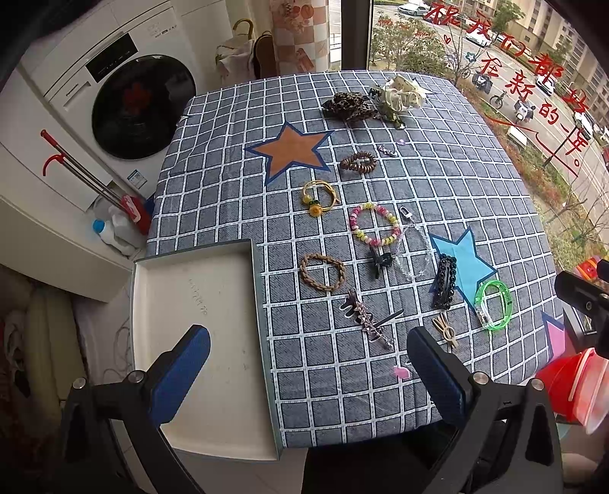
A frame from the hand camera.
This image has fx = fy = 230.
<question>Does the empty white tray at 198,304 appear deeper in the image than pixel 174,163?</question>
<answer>No.</answer>
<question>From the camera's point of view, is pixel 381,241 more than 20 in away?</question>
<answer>No.</answer>
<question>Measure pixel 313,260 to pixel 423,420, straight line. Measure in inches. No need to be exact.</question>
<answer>11 in.</answer>
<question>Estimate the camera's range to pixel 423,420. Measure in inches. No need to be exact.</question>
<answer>9 in.</answer>
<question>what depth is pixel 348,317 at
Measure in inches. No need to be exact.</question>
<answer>11 in.</answer>
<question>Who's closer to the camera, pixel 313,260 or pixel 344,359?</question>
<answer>Pixel 344,359.</answer>
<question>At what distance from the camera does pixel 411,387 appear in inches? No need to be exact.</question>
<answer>10 in.</answer>
